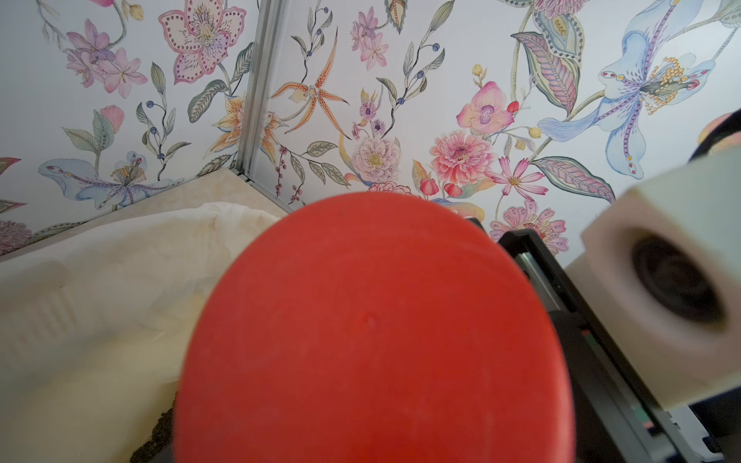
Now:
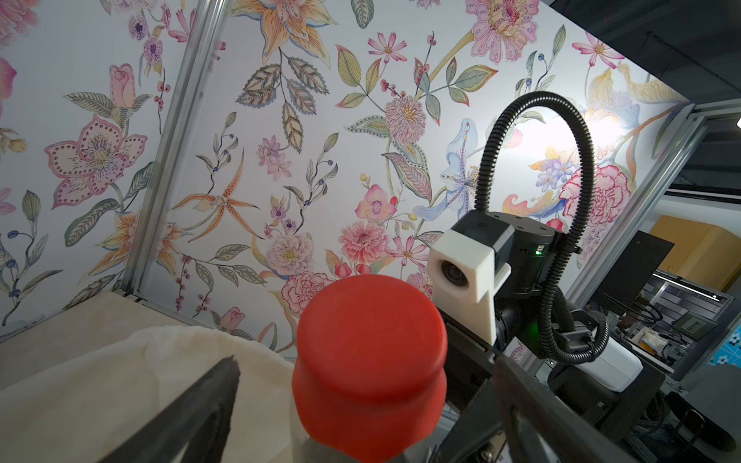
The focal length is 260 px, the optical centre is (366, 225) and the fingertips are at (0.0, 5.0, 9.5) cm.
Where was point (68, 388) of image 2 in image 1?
[148, 239]
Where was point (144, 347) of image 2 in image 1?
[214, 218]
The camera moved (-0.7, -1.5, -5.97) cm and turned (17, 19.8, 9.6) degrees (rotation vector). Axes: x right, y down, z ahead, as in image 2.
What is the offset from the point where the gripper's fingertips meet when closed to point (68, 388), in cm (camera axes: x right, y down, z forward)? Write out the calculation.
Same point in image 1: (148, 239)
Lens distortion: small
Without the rotation = (148, 239) rotated by (-17, -19.8, -9.6) degrees = (-111, 428)
Disparity in x = -111 - 68 = -179 px
Pixels from centre = -111 - 366 = -477 px
Depth = (focal length · move right - pixels from centre · move ahead) / disparity = (260 · (-0.7) - (-477) · (-5.97)) / (-179) = (-182 - 2847.69) / (-179) = -3029.69 / (-179) = 16.9 cm
Right of the camera ≈ -19.4 cm
Down from the camera ≈ 9.9 cm
From the fingertips = (right, down, depth) - fingertips = (-19.4, 9.9, 16.9) - (0.0, 5.0, 9.5) = (-19.4, 4.9, 7.4) cm
Between the fingers? no
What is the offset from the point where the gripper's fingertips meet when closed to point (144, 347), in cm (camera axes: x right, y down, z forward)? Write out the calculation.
Same point in image 1: (214, 218)
Lens distortion: small
Without the rotation = (214, 218) rotated by (-17, -19.8, -9.6) degrees = (47, 357)
Disparity in x = 47 - 144 = -97 px
Pixels from centre = 47 - 366 = -319 px
Depth = (focal length · move right - pixels from centre · move ahead) / disparity = (260 · (-0.7) - (-319) · (-5.97)) / (-97) = (-182 - 1904.43) / (-97) = -2086.43 / (-97) = 21.5 cm
Right of the camera ≈ -18.4 cm
Down from the camera ≈ 9.4 cm
From the fingertips = (right, down, depth) - fingertips = (-18.4, 9.4, 21.5) - (0.0, 5.0, 9.5) = (-18.4, 4.4, 12.0) cm
Between the fingers? no
